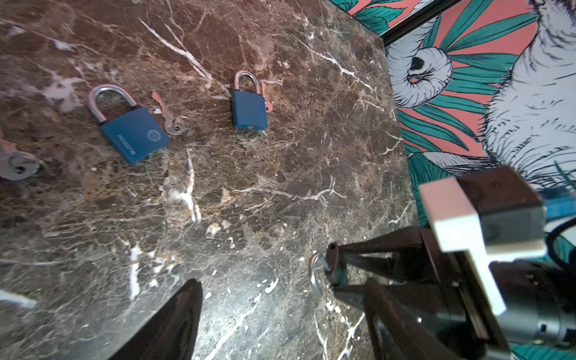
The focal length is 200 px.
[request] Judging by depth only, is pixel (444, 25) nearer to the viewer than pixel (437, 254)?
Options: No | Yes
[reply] No
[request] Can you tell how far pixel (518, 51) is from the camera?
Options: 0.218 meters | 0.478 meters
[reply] 0.478 meters
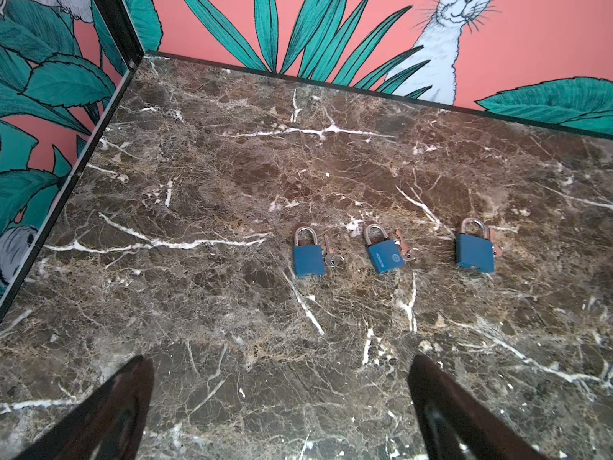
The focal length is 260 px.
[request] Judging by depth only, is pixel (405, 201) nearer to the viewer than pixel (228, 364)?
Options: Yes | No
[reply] No
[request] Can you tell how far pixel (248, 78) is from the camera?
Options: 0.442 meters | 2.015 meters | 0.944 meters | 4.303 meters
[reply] 0.442 meters
